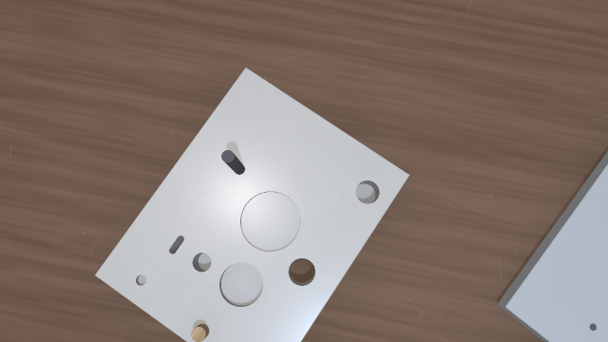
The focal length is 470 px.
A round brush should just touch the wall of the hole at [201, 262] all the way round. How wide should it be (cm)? 1.2 cm
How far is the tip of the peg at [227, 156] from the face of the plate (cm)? 4.7 cm
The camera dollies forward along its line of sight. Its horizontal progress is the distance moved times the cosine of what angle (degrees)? 82 deg
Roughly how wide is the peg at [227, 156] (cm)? 0.7 cm
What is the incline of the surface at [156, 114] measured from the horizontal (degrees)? 0 deg
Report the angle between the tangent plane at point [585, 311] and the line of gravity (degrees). 90 deg
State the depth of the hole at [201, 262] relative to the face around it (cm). 1.6 cm
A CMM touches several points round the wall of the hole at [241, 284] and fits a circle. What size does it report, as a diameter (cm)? 2.7 cm
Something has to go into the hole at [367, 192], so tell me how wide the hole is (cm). 1.5 cm
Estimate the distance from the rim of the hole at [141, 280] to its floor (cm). 0.4 cm
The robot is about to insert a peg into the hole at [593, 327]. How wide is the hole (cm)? 0.4 cm
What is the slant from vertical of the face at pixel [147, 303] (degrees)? 90 deg
